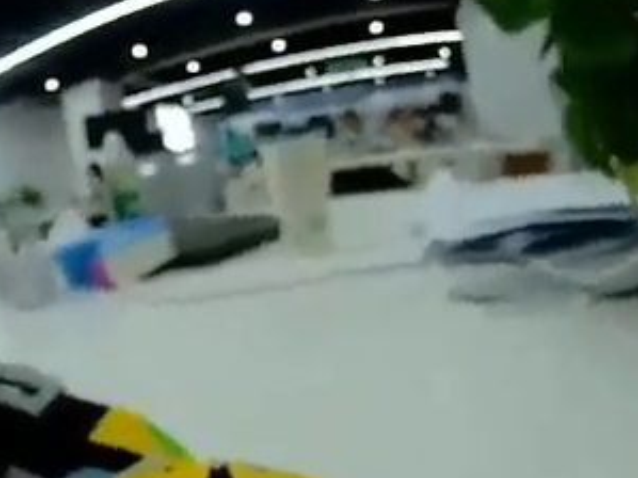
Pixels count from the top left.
**Question:** Please report the distance between the lens and the surface at (321,468). I need it in inches.
**Answer:** 6.3

**Question:** Along the viewing direction, how far away is the surface at (156,75)? I need it in inches.
**Answer:** 206.3

**Question:** Check whether the distance from the camera to the surface at (547,218) is below 7 inches.
**Answer:** no

**Question:** Next: the surface at (532,329) or the surface at (528,293), which is closer to the camera?
**Answer:** surface at (532,329)

**Question:** Is the surface at (521,107) at less than 300 inches from the camera?
**Answer:** yes

**Question:** Work out how far the surface at (267,67) is from the camera's viewpoint. I need it in inches.
**Answer:** 205.2

